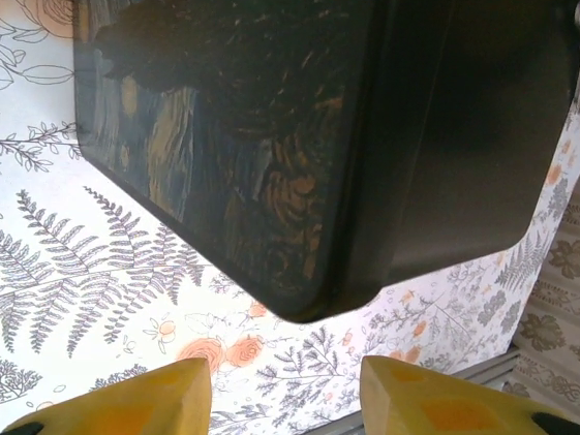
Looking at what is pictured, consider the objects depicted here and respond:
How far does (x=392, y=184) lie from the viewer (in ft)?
0.213

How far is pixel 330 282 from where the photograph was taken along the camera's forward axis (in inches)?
2.61

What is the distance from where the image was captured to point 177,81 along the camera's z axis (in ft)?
0.327

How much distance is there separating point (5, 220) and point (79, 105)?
2.62 inches

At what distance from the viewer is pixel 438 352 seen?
0.530 meters

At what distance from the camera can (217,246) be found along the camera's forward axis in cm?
9.1

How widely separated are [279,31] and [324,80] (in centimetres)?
1.4

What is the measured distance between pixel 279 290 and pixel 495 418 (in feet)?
0.134

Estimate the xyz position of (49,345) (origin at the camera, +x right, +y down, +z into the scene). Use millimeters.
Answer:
(-135, 72, 219)

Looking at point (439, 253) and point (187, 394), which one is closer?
point (187, 394)

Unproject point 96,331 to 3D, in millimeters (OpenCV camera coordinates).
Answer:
(-115, 68, 233)

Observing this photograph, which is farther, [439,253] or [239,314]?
[239,314]

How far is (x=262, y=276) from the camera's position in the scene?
0.257 feet

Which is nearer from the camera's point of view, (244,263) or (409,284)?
(244,263)

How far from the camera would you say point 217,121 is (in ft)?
0.283

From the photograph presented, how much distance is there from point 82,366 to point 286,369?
0.573ft

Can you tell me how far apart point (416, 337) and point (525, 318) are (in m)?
0.377

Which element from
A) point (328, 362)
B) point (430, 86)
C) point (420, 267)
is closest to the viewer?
point (430, 86)

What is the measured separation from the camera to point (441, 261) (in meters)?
0.096

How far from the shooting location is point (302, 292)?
0.229 feet

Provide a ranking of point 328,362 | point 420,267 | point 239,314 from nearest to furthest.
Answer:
point 420,267, point 239,314, point 328,362

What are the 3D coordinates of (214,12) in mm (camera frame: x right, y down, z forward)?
(-16, -42, 83)

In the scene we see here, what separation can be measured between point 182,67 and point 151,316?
195 millimetres
